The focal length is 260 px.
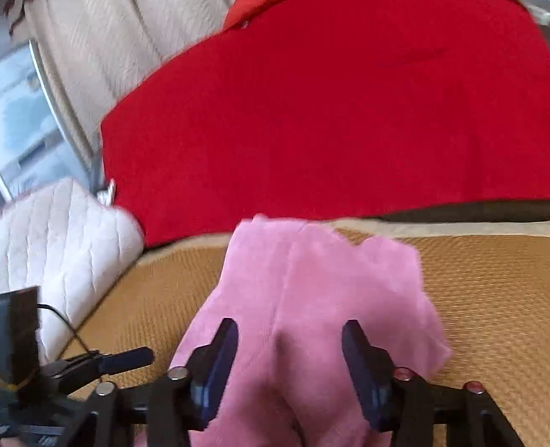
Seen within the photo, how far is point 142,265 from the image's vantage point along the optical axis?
1.916ft

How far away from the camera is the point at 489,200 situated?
1.005 feet

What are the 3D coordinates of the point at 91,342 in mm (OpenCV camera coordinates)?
(-392, 232, 394)

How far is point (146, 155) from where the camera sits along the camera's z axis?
68.5 cm

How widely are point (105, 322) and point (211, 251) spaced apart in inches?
11.41

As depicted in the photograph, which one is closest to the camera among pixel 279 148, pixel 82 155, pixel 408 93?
pixel 408 93

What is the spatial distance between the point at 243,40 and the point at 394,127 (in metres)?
0.423

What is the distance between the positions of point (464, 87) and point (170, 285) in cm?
64.7

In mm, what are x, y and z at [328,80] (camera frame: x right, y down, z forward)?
(98, -278, 434)

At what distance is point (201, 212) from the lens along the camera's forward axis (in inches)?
23.03

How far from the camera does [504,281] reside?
207 millimetres

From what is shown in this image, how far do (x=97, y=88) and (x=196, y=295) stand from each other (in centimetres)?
119.2

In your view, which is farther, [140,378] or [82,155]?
[82,155]

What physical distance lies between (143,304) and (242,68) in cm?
55.1

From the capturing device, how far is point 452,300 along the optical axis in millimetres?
224

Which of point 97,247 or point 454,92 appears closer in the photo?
point 454,92

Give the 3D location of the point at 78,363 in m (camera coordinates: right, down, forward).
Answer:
(-0.189, 0.122, 0.162)

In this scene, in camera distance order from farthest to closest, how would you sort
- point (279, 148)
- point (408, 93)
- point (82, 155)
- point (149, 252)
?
point (82, 155), point (149, 252), point (279, 148), point (408, 93)

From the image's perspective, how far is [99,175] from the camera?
3.292 feet

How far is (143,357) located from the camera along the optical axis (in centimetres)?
21.4

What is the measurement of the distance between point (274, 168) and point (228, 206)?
134 millimetres

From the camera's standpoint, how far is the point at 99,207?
0.738m

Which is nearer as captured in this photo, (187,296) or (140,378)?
(140,378)
